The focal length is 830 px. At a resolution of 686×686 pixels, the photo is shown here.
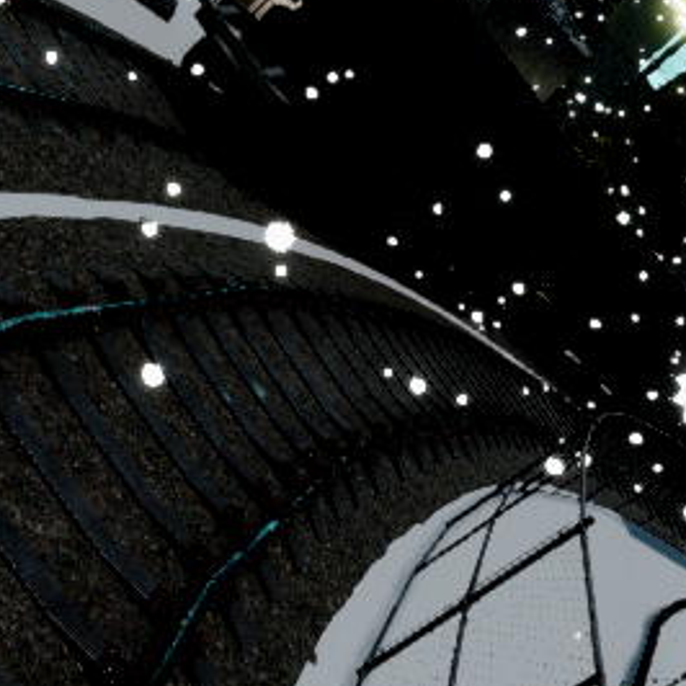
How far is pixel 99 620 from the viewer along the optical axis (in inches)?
190

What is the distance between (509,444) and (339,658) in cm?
909

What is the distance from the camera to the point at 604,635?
13.4 meters

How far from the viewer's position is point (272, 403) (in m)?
8.58

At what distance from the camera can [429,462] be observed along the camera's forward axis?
37.7 feet

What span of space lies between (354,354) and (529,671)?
4.17 metres

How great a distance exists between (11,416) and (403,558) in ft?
16.5

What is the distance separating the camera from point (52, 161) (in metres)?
7.96

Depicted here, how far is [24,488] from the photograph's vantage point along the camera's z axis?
16.2ft

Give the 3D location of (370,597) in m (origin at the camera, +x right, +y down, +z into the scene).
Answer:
(0.18, 2.15, 7.96)

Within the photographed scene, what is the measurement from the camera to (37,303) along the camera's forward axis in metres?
6.13

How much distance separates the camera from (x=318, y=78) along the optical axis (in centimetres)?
1239

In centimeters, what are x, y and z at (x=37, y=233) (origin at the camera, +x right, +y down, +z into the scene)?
(-269, -97, 692)

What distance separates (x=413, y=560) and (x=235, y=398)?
2698mm

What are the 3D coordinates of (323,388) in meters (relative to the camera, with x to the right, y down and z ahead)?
(-0.27, 0.45, 10.04)

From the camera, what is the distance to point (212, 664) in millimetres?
5464
